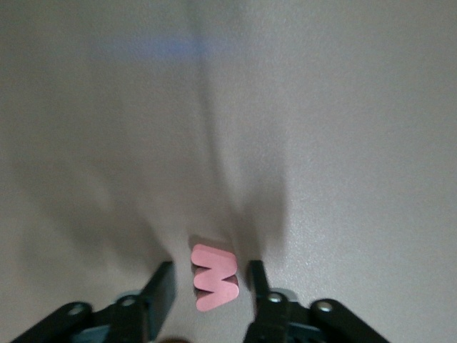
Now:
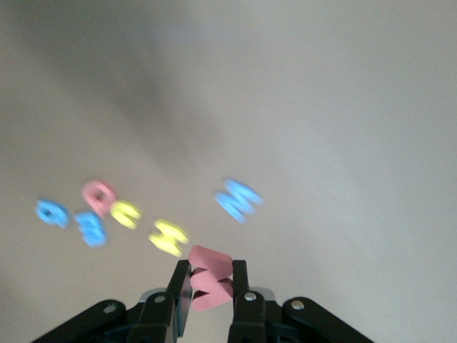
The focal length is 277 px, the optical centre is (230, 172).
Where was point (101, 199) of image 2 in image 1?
out of view
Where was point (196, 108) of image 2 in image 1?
[413, 295]
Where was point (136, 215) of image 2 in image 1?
out of view
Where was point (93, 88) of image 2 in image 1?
[266, 195]
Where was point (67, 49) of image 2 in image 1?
[258, 116]
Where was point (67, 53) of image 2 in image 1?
[253, 122]
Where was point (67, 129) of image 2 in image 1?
[178, 242]
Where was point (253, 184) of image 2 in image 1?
out of view
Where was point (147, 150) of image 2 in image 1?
hidden
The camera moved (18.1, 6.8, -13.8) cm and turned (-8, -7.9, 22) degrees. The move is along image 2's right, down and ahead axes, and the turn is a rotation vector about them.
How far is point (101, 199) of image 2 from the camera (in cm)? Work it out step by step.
Match in image 1: out of view, so can't triangulate
Estimated depth ≈ 31.7 cm
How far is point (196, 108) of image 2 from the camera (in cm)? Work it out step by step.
Match in image 1: (413, 295)
Lens distortion: small
With the camera's turn undone = (413, 295) rotated by (8, 7.9, -22) degrees = (495, 174)
Shift in x = 495 - 196 = 299 px
Pixels from centre = 495 - 230 = 265 px
Depth = (focal length × move right - pixels from centre × move ahead) / shift = (277 × 18.1 - 265 × (-13.8)) / 299 = (5013.7 - (-3657)) / 299 = 8670.7 / 299 = 29.0 cm
